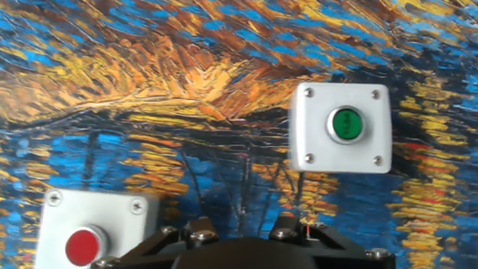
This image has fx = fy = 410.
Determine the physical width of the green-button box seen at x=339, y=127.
roughly 2.3 centimeters

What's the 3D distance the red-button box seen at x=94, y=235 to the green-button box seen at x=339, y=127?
roughly 19.1 centimeters

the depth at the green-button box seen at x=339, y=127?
roughly 31.4 centimeters

